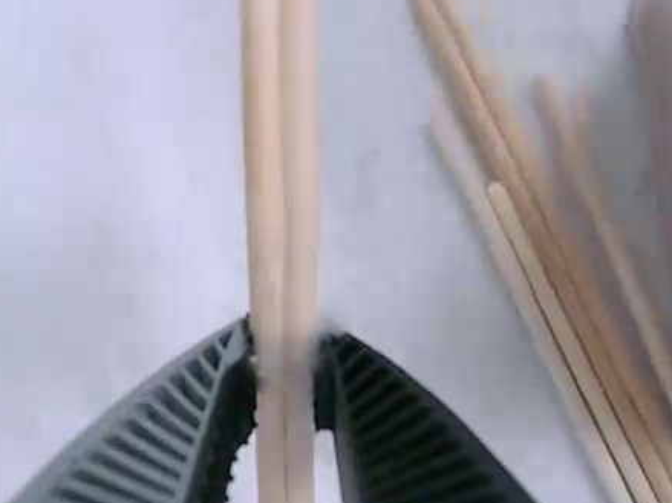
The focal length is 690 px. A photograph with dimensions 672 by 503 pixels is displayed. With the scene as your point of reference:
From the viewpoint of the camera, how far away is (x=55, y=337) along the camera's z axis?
21.3 cm

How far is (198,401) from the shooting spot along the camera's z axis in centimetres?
10.6

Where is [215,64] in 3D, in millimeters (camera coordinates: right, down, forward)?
(-36, -55, 200)

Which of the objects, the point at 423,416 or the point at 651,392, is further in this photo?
the point at 651,392

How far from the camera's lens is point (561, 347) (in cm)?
19.9

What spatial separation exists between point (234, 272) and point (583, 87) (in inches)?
4.43

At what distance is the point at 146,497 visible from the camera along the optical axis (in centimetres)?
8.7

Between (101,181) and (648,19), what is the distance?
161 mm

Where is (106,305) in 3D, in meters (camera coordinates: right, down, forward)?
(-0.071, 0.016, 0.211)

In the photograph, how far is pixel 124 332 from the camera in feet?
0.692

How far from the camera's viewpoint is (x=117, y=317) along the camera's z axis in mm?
211

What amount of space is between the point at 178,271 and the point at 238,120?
49 millimetres

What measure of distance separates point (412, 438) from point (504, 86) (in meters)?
0.123

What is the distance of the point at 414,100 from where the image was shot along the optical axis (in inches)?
7.74

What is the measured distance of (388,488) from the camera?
92mm

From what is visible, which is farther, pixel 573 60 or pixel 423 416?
pixel 573 60

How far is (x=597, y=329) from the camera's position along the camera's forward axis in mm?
197

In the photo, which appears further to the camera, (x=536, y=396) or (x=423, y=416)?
(x=536, y=396)

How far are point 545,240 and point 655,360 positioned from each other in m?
0.045

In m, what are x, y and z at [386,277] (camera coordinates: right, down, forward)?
(0.015, 0.008, 0.202)
